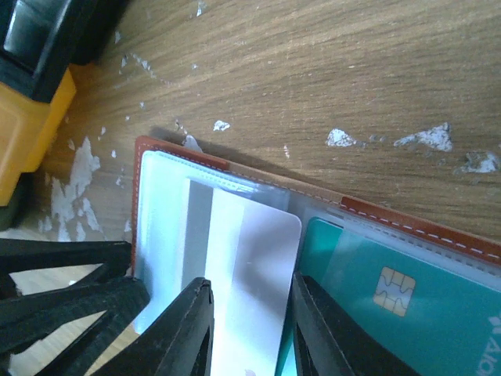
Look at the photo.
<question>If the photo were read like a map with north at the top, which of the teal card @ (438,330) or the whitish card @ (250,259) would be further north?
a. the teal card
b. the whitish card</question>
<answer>b.</answer>
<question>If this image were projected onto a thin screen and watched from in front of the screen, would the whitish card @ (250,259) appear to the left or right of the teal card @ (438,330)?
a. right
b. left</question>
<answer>b.</answer>
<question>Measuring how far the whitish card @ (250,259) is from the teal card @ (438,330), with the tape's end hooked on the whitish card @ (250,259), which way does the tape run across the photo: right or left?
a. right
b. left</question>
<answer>a.</answer>
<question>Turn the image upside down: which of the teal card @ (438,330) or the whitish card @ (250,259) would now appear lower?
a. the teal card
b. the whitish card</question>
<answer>b.</answer>
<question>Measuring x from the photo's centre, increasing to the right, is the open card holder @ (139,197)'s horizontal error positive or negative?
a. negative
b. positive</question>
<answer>a.</answer>
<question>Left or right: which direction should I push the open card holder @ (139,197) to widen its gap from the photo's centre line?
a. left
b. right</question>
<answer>a.</answer>
